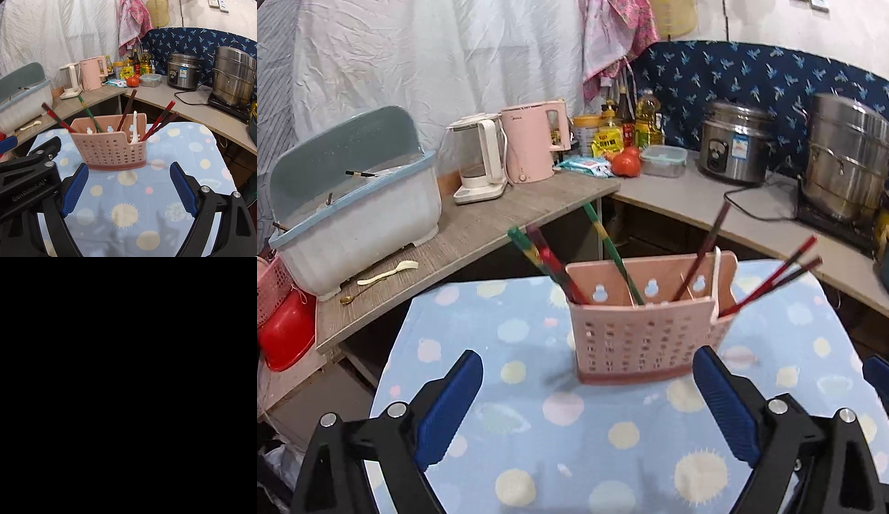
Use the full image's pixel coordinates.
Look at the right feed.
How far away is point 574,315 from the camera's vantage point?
25.3 centimetres

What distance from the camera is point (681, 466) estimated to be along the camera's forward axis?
0.720 feet

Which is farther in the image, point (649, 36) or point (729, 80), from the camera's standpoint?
point (649, 36)

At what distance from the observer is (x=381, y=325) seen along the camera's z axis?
44.5 centimetres

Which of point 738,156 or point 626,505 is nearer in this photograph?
point 626,505

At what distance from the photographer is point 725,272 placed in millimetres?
286

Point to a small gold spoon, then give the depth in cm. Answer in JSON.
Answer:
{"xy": [351, 299], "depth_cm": 41.0}

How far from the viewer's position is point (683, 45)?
33.70 inches

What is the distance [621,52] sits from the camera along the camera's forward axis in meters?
0.97

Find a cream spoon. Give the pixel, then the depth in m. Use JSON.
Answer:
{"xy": [387, 273], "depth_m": 0.464}

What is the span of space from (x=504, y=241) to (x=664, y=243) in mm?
521

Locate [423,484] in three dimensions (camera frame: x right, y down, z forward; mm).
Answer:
(-34, 50, 40)

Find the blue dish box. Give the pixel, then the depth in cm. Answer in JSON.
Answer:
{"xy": [354, 220], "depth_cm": 40.1}

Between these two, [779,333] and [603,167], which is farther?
[603,167]

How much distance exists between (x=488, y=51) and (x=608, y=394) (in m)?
0.98

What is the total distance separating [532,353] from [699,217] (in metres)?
0.49

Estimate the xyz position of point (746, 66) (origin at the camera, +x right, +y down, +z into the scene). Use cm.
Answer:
(63.8, -73.5, 72.5)

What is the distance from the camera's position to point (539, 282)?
48.5 centimetres

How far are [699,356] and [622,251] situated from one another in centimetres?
92.0

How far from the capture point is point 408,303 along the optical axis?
17.69 inches
